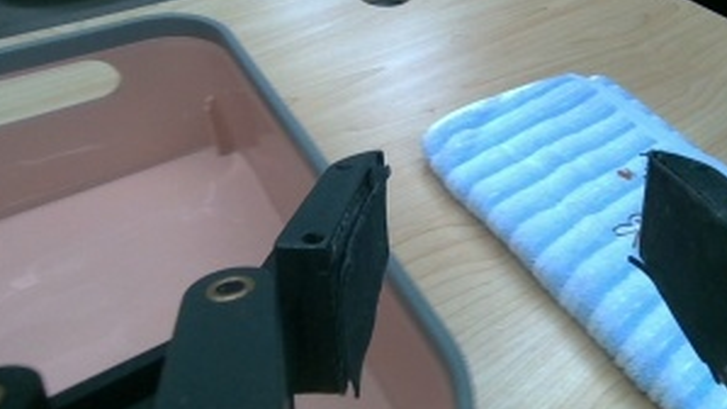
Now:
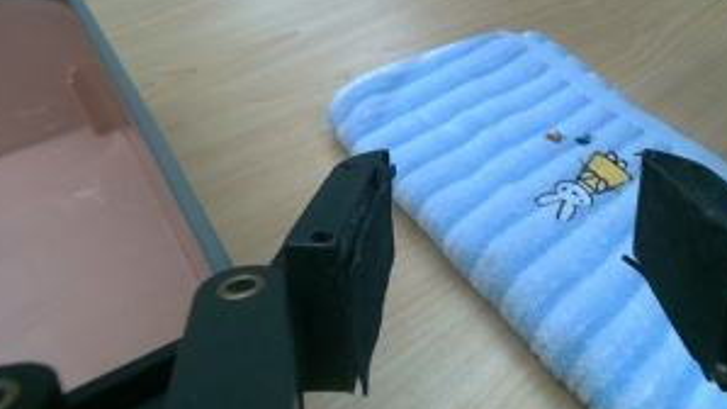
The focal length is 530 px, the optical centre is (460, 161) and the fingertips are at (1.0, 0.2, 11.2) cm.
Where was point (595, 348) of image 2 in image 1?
[677, 362]
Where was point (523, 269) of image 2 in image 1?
[609, 290]
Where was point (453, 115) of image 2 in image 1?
[534, 150]
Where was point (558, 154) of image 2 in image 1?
[629, 189]
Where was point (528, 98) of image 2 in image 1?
[599, 137]
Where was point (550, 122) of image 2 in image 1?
[621, 160]
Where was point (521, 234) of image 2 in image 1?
[605, 260]
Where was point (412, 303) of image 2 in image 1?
[505, 316]
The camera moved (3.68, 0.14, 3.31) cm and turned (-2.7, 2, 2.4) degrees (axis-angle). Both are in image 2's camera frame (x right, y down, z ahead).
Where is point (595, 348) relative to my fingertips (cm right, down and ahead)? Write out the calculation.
In image 1: (677, 362)
Lens distortion: small
With the camera's turn undone = (677, 362) rotated by (2.7, -2, -2.4) degrees = (660, 323)
Parallax in x = 660 - 595 = 65 px
Pixels from centre = 660 - 460 = 200 px
Depth = (focal length * move right - pixels from centre * move ahead) / parallax = (530 * 3.68 - 200 * 3.31) / 65 = (1950.4 - 662) / 65 = 1288.4 / 65 = 19.8 cm
Right of the camera = (x - centre x) * depth / focal length = (595 - 460) * 19.8 / 530 = 5.0 cm
Down from the camera = (y - centre y) * depth / focal length = (348 - 161) * 19.8 / 530 = 7.0 cm
From the fingertips = (right, down, depth) - fingertips = (5.0, 7.0, 19.8) - (1.0, 0.2, 11.2) = (4.0, 6.8, 8.6) cm
If I closed now, would that point be between the fingertips? no
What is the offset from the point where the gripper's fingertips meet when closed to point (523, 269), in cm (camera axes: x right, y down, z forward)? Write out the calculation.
In image 1: (609, 290)
Lens distortion: small
With the camera's turn undone = (609, 290) rotated by (2.7, -2, -2.4) degrees = (592, 257)
Parallax in x = 592 - 523 = 69 px
Pixels from centre = 592 - 460 = 132 px
Depth = (focal length * move right - pixels from centre * move ahead) / parallax = (530 * 3.68 - 132 * 3.31) / 69 = (1950.4 - 436.92) / 69 = 1513.48 / 69 = 21.9 cm
Right of the camera = (x - centre x) * depth / focal length = (523 - 460) * 21.9 / 530 = 2.6 cm
Down from the camera = (y - centre y) * depth / focal length = (269 - 161) * 21.9 / 530 = 4.5 cm
From the fingertips = (right, down, depth) - fingertips = (2.6, 4.5, 21.9) - (1.0, 0.2, 11.2) = (1.6, 4.3, 10.7) cm
If I closed now, would that point be between the fingertips? no
